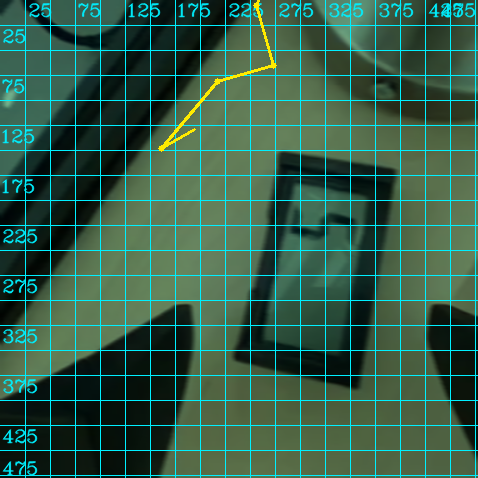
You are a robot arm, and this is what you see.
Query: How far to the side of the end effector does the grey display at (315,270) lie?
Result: right 0.3 cm
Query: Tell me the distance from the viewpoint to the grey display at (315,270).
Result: ~12.6 cm
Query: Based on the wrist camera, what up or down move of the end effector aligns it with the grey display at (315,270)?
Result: up 0.5 cm
